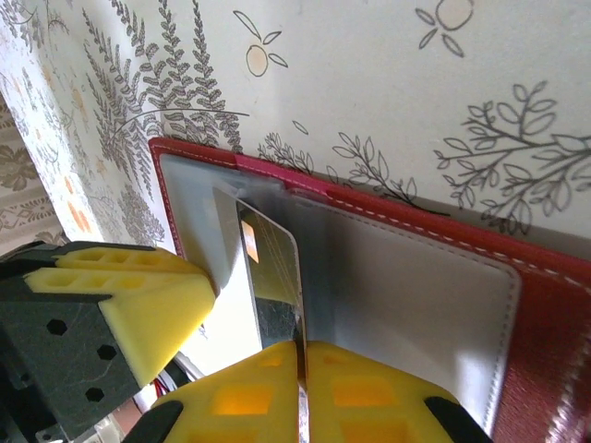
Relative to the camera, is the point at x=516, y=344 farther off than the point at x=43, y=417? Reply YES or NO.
NO
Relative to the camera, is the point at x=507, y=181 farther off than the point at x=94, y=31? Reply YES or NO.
NO
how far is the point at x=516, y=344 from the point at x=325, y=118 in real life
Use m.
about 0.062 meters
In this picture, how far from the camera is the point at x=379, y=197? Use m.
about 0.082 meters
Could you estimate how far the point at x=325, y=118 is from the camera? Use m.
about 0.085 meters
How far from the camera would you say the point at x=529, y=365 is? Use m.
about 0.068 meters
